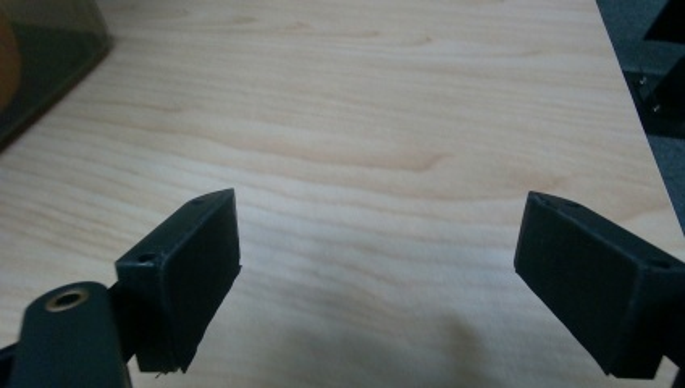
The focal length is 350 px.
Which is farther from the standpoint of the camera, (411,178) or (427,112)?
(427,112)

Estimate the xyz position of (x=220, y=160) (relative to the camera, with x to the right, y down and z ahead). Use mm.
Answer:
(-55, -15, 160)

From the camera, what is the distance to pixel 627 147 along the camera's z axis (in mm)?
160

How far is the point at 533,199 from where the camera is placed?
0.087m

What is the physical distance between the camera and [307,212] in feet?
0.467

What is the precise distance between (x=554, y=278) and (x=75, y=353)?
92mm

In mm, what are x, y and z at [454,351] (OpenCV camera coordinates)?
(36, 50, 110)

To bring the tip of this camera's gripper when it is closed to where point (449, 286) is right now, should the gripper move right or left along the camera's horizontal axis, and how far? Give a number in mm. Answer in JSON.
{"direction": "right", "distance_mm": 29}

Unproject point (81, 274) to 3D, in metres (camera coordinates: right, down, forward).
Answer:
(-0.096, 0.030, 0.128)

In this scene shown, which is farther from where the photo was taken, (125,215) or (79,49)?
(79,49)

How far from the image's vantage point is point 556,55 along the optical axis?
0.205 m

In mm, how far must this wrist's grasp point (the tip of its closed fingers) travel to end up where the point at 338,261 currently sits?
27

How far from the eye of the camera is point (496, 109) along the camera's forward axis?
17.7 centimetres

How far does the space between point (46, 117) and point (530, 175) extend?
0.238 metres

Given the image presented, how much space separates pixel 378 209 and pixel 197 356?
0.082 m

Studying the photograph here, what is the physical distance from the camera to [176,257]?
0.066 meters

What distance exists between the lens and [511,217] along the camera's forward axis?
5.49 inches

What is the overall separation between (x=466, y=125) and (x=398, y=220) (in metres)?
0.066

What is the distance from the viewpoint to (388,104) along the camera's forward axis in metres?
0.181

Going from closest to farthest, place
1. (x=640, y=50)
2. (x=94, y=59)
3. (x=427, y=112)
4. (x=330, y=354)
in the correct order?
(x=330, y=354) < (x=427, y=112) < (x=94, y=59) < (x=640, y=50)

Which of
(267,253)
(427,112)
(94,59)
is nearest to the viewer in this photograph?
(267,253)

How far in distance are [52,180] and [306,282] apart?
4.93 inches

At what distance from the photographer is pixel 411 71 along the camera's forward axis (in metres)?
0.198

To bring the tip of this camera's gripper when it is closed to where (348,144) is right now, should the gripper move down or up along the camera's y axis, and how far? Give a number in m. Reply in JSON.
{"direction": "up", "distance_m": 0.029}

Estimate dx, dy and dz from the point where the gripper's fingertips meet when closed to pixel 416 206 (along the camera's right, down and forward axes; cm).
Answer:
(2.1, -0.1, 3.1)

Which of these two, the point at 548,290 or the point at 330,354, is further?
the point at 330,354

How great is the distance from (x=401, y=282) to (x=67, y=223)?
0.135 m
